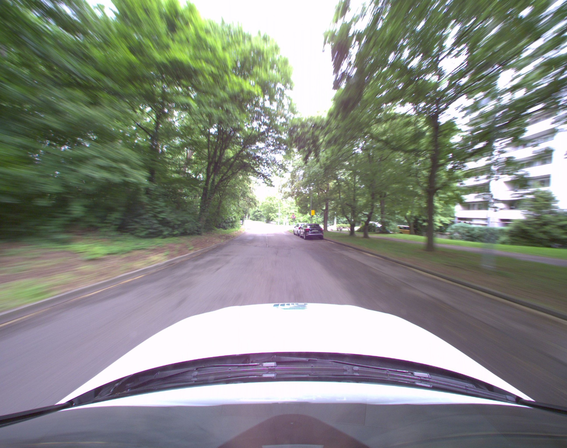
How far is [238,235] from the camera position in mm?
24709

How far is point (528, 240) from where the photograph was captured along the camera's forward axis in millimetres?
18079

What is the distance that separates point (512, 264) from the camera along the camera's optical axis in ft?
24.3

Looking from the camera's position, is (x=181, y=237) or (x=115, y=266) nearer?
(x=115, y=266)

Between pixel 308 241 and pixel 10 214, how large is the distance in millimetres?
15718

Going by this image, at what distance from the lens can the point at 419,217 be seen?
3704 centimetres

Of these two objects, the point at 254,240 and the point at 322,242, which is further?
the point at 254,240

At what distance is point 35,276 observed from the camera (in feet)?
15.2

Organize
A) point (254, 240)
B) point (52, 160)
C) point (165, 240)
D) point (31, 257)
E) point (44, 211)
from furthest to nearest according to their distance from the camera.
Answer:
point (254, 240) > point (165, 240) > point (44, 211) > point (52, 160) > point (31, 257)

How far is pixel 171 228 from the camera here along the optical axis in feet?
40.3

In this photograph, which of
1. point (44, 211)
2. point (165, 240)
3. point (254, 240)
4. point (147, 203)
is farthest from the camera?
point (254, 240)

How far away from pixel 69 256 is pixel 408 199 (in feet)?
68.7

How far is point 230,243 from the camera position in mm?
16802

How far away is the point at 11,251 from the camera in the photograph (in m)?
5.50

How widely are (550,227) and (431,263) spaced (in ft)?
61.2

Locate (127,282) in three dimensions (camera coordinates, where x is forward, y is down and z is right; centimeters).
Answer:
(569, 157, -429)

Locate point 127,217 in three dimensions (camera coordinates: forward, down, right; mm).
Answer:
(9850, -252, -7408)

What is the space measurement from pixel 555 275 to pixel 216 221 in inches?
954

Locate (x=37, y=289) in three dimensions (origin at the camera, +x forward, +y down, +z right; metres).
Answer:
(4.07, 1.26, -4.79)

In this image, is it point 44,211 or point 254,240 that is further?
point 254,240

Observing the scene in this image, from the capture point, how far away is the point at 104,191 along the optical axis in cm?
805

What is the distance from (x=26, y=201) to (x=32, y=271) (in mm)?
4024

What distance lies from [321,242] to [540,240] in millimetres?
19096
